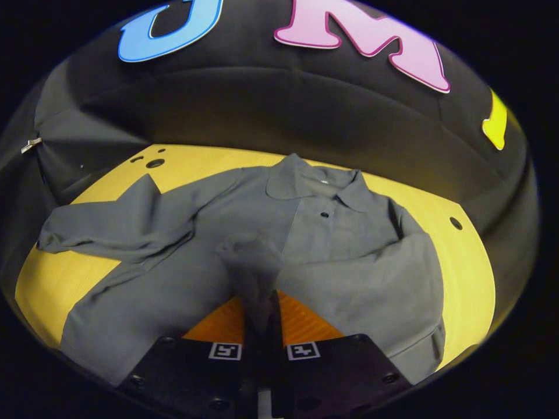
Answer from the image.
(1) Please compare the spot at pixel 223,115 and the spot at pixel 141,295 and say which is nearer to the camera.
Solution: the spot at pixel 141,295
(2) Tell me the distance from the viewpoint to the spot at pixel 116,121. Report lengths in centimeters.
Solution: 34.8 centimeters
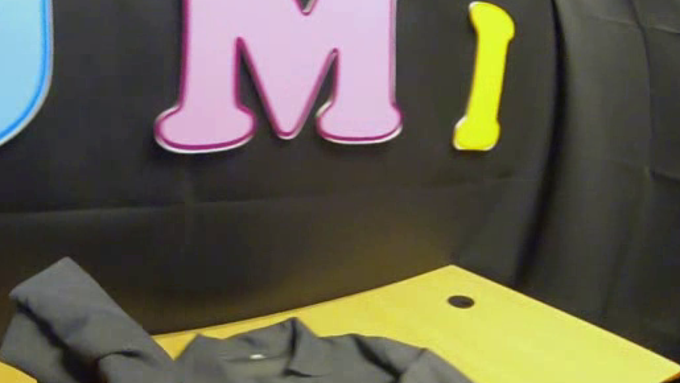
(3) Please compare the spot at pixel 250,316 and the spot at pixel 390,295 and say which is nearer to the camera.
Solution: the spot at pixel 250,316
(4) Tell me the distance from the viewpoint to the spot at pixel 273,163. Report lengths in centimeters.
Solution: 50.3 centimeters
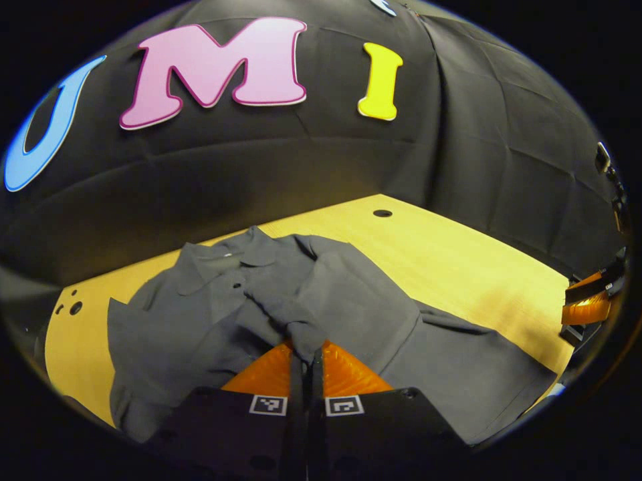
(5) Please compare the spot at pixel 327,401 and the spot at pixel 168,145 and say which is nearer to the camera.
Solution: the spot at pixel 327,401
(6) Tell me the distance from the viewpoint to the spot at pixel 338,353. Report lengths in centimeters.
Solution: 11.0 centimeters
